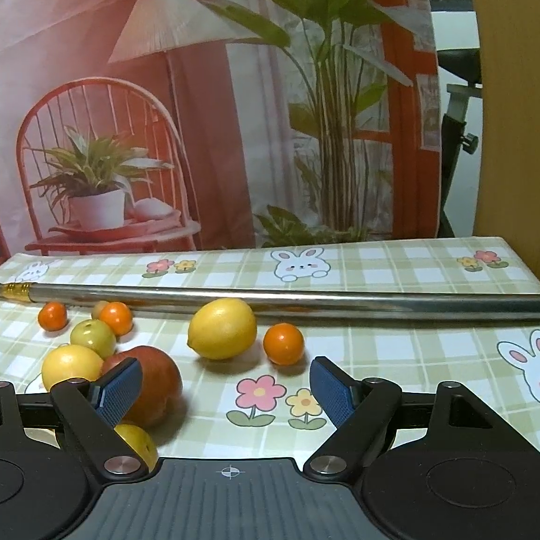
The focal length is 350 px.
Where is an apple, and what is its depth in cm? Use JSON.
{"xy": [153, 386], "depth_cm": 25.0}
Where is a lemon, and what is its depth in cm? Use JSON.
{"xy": [222, 328], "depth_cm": 30.1}
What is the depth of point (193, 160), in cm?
65.6
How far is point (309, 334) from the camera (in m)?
0.335
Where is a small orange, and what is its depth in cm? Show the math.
Pixel: (283, 343)
Opposite edges: (283, 323), (283, 367)
Span in the image = 367 − 323 = 44 px
True span ≈ 3.8 cm
Depth = focal length × true span / span in the image = 350 × 3.8 / 44 = 30.2 cm
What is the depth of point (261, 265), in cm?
47.0
